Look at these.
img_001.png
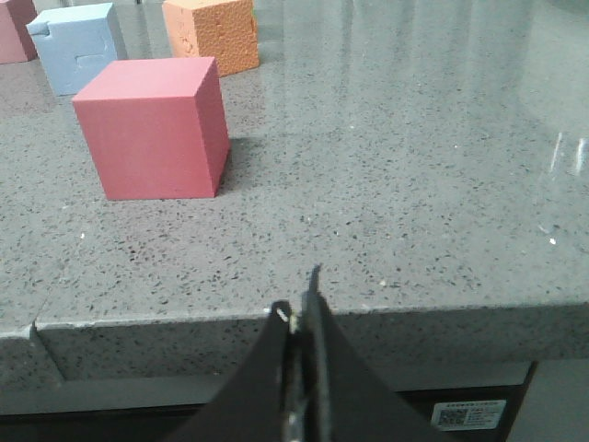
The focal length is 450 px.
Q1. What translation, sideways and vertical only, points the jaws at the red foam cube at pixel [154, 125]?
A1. 2.9 inches to the left, then 1.2 inches up

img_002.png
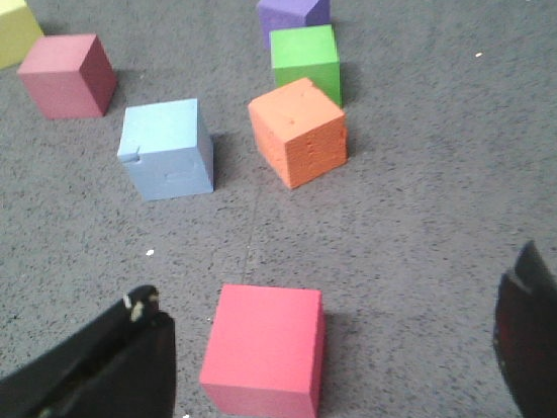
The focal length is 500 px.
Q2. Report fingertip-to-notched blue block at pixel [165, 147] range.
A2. Approx. 12.5 inches

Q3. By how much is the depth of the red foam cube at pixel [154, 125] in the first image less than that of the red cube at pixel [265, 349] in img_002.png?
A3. 2.2 inches

